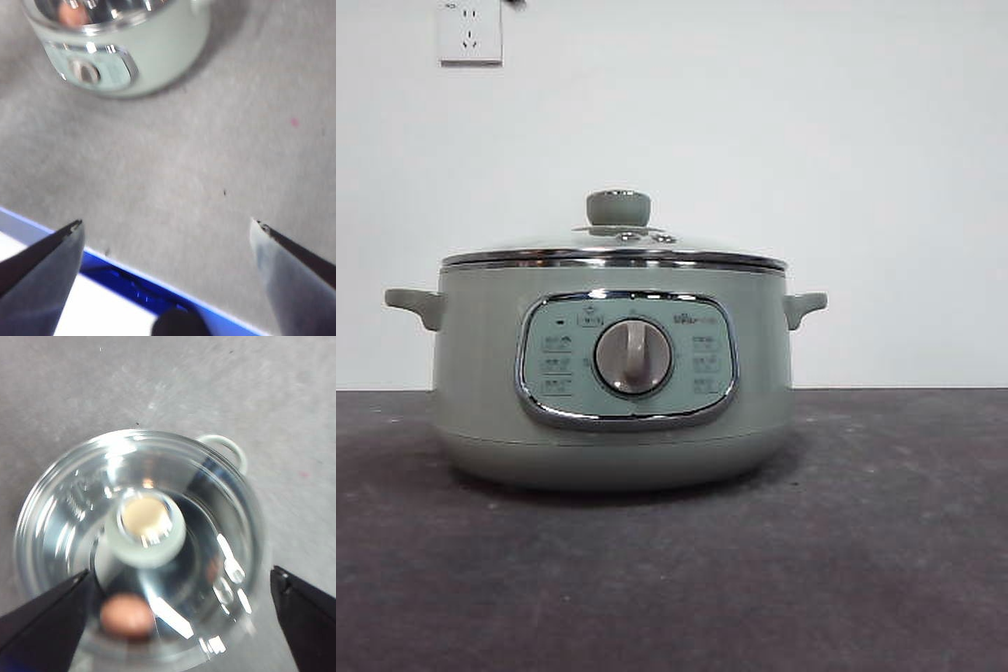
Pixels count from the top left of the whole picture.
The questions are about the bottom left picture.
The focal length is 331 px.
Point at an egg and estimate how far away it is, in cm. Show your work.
Location: (125, 616)
Opposite edges: (100, 617), (153, 617)
Span in pixels = 153 - 100 = 53 px
Actual span ≈ 5.4 cm
Distance from the camera = focal length × actual span / span in pixels = 331 × 5.4 / 53 = 33.7 cm
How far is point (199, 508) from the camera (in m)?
0.42
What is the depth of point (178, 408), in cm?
54.0
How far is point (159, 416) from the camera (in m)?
0.53
